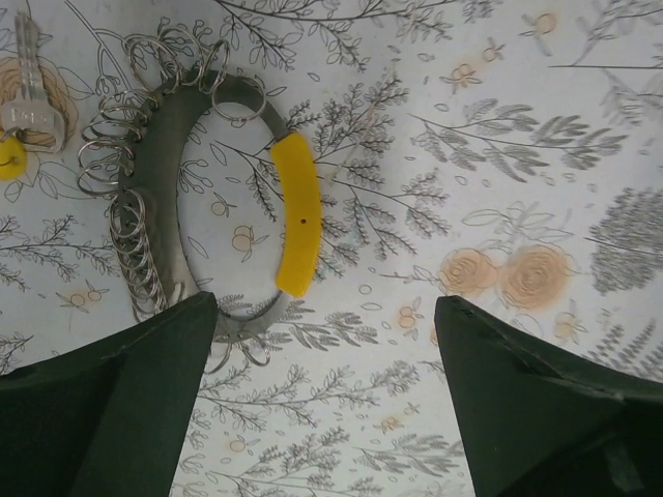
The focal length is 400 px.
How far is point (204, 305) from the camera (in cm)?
13.7
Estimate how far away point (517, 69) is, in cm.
18.5
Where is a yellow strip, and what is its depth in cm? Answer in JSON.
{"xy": [291, 154], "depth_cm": 18.6}
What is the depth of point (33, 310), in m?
0.203
